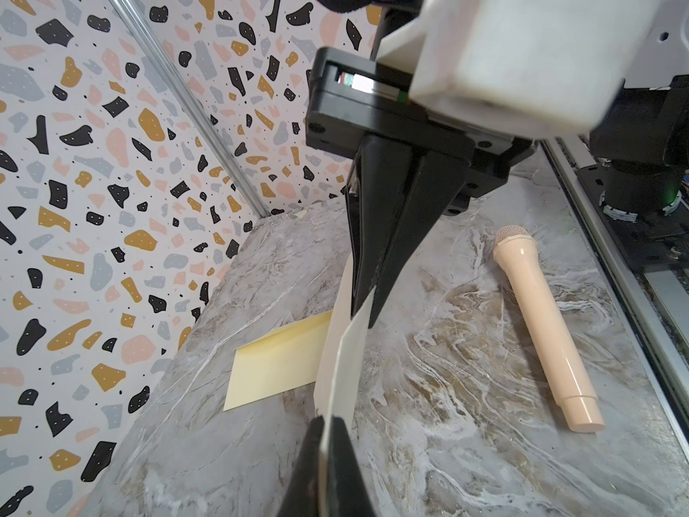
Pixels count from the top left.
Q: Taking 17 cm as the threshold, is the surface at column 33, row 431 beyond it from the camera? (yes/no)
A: yes
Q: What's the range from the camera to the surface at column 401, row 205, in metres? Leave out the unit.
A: 0.13
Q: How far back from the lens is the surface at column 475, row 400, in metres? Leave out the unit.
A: 0.31
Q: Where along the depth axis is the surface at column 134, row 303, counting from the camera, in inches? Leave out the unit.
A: 22
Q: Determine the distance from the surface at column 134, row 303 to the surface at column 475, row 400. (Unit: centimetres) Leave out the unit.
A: 61
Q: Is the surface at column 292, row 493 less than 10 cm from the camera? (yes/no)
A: yes
